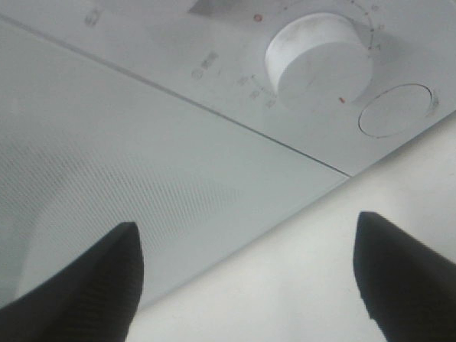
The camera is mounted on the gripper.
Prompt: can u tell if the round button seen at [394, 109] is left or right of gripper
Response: Right

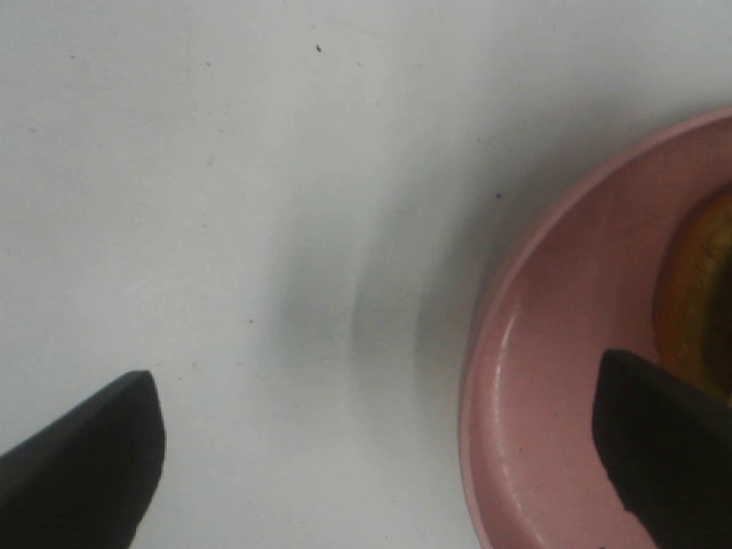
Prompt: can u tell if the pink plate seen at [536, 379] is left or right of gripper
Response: Right

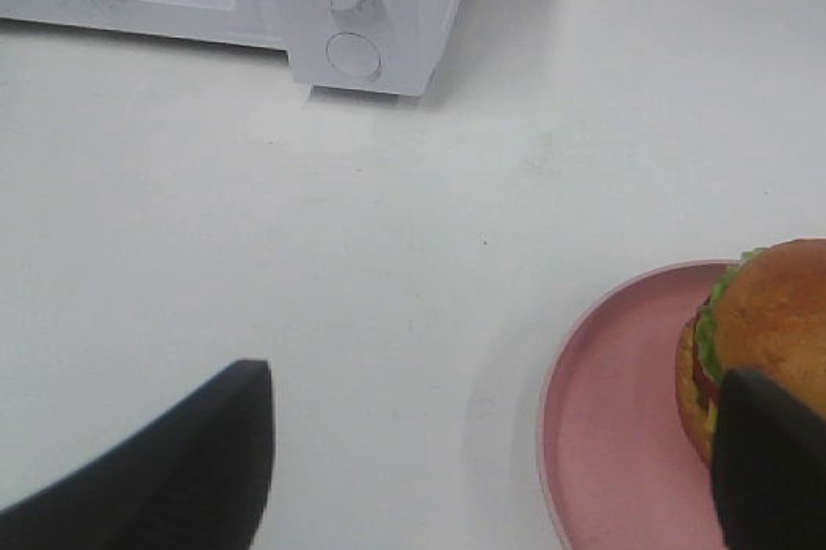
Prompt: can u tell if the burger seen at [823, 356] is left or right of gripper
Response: Right

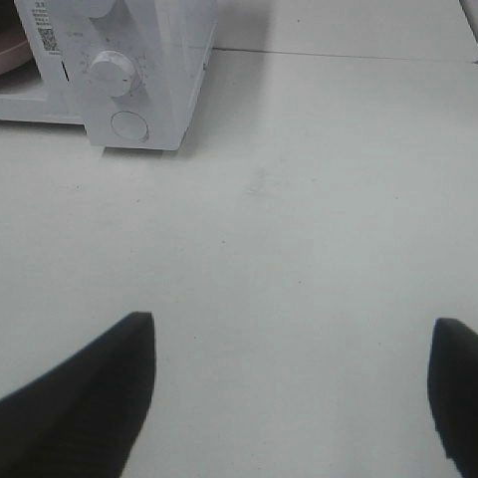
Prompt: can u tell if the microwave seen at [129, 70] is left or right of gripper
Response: Left

